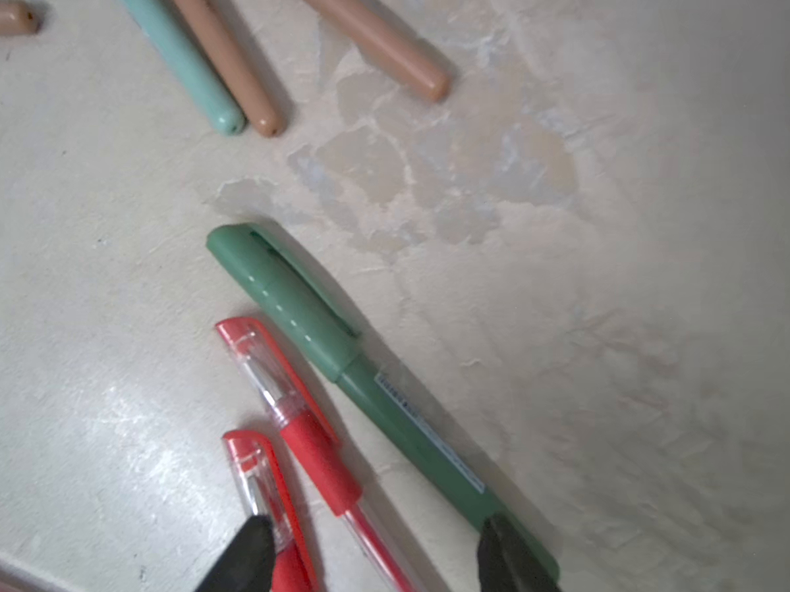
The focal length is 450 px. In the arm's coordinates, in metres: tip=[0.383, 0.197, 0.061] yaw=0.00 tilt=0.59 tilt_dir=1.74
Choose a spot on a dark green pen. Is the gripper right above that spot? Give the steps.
Dark green pen: pixel (388, 410)
Going straight down, the gripper lands at: (388, 485)
Offset right in the image ≈ 0.001 m
Offset up in the image ≈ 0.022 m
Image right, in the arm's axes = (cos(yaw), sin(yaw)) = (cos(0.00), sin(0.00)) = (1.000, 0.000)
Image up, in the arm's axes = (-sin(yaw), cos(yaw)) = (0.000, 1.000)
Move = offset right × image right + offset up × image up = 0.001 × (1.000, 0.000) + 0.022 × (0.000, 1.000) = (0.001, 0.022) m
New position = tip + move = (0.383, 0.197) + (0.001, 0.022) = (0.384, 0.219) m
Distance to move = √(0.001² + 0.022²) = 0.022 m
Lined up (within 0.02 m)? 0.022 ≥ 0.02, so no
